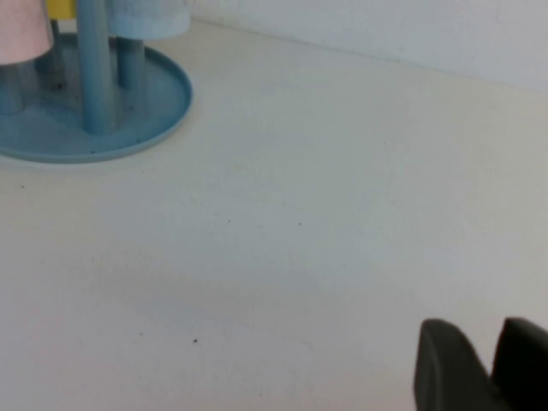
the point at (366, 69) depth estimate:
50 cm
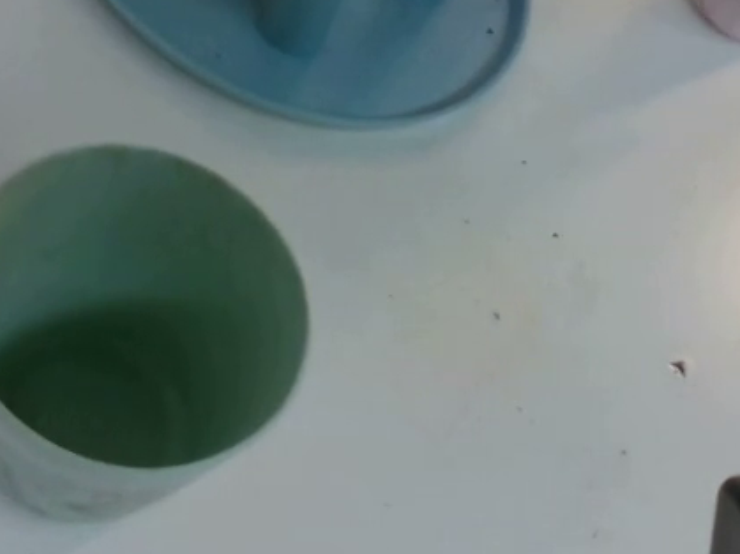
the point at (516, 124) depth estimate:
42 cm
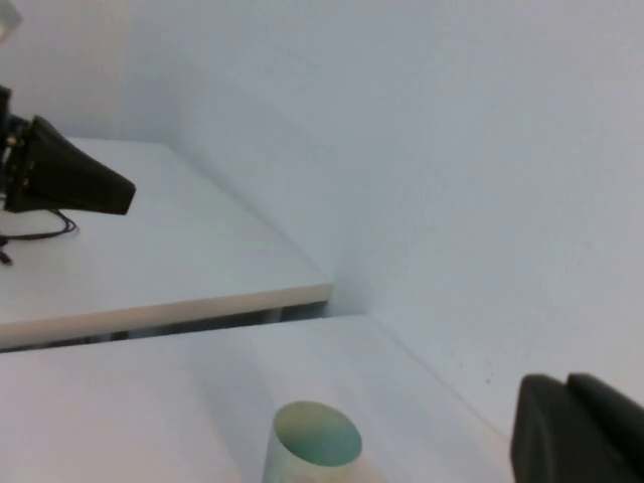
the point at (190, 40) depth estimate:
106 cm
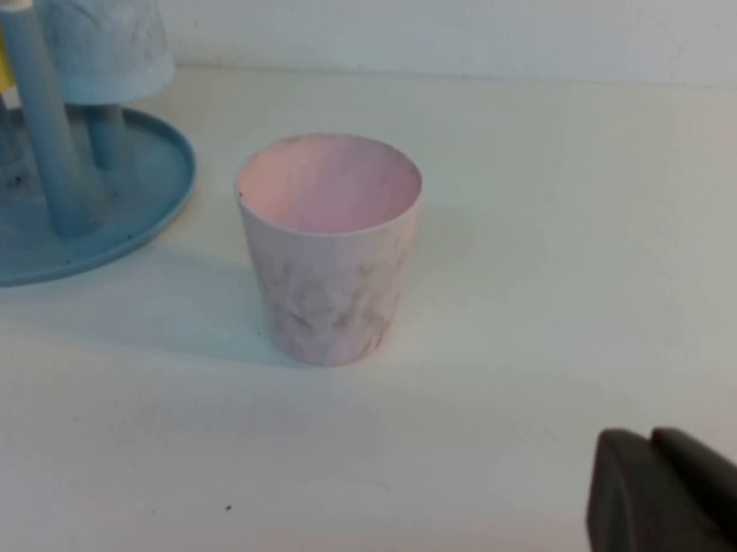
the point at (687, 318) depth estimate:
35 cm
